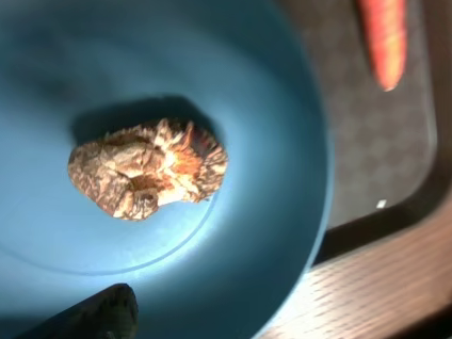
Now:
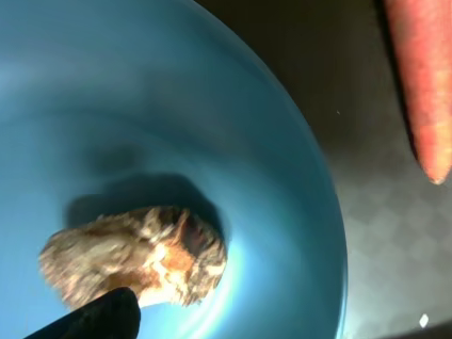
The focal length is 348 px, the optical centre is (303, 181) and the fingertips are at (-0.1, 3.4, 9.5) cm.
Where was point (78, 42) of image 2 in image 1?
out of view
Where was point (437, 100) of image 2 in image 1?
[389, 18]
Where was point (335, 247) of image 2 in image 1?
[319, 141]
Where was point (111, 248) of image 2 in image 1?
[133, 154]
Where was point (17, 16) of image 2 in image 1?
out of view
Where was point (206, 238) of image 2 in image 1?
[210, 142]
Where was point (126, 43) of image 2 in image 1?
out of view
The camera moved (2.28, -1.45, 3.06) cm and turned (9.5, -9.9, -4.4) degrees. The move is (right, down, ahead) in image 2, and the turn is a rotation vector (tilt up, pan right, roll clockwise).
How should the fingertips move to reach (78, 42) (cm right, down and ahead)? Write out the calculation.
In image 1: out of view, so can't triangulate
Estimated depth ~ 11.6 cm
Right of the camera = (x - centre x) * depth / focal length = (78 - 303) * 11.6 / 348 = -7.5 cm
Down from the camera = (y - centre y) * depth / focal length = (42 - 181) * 11.6 / 348 = -4.6 cm
From the fingertips = (right, down, depth) - fingertips = (-7.5, -4.6, 11.6) - (-0.1, 3.4, 9.5) = (-7.4, -8.0, 2.1) cm
Between the fingers? no
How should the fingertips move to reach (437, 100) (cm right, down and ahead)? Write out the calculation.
In image 1: (389, 18)
Lens distortion: small
Corrected for the turn = (389, 18) rotated by (-9.5, 9.9, 4.4) degrees = (459, 86)
Disparity in x = 459 - 437 = 22 px
Pixels from centre = 459 - 303 = 156 px
Depth = (focal length * move right - pixels from centre * move ahead) / disparity = (348 * 2.28 - 156 * 3.06) / 22 = (793.44 - 477.36) / 22 = 316.08 / 22 = 14.4 cm
Right of the camera = (x - centre x) * depth / focal length = (437 - 303) * 14.4 / 348 = 5.5 cm
Down from the camera = (y - centre y) * depth / focal length = (100 - 181) * 14.4 / 348 = -3.4 cm
From the fingertips = (right, down, depth) - fingertips = (5.5, -3.4, 14.4) - (-0.1, 3.4, 9.5) = (5.6, -6.8, 4.9) cm
Between the fingers? no
